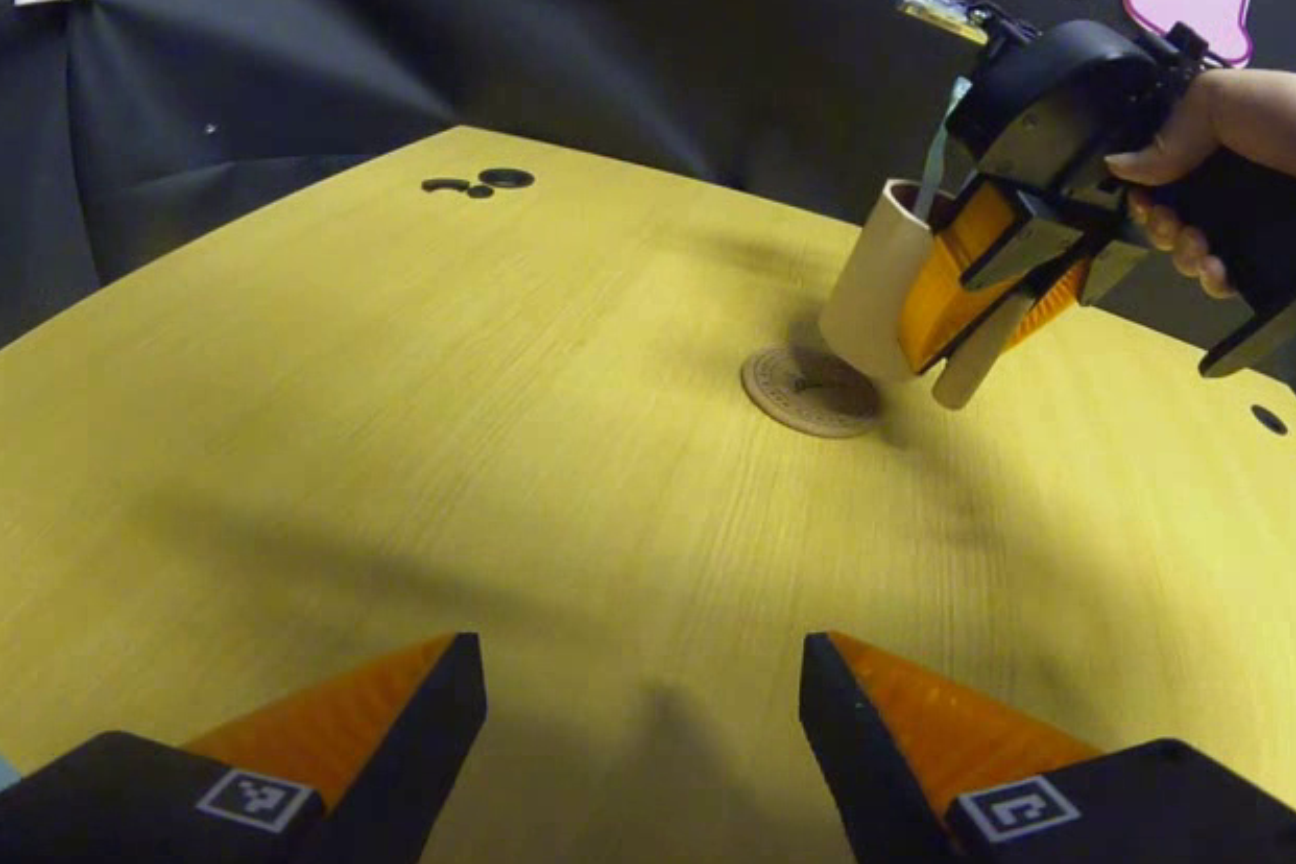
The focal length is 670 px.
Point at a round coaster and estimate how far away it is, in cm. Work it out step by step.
Position in the image: (798, 382)
Opposite edges: (741, 368), (880, 414)
Size in pixels = √((880 − 741)² + (414 − 368)²) = 146 px
True size ≈ 9.2 cm
Depth = focal length × true size / size in pixels = 670 × 9.2 / 146 = 42.2 cm
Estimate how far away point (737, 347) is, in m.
0.431
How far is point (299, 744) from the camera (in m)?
0.087
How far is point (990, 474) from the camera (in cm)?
35.4
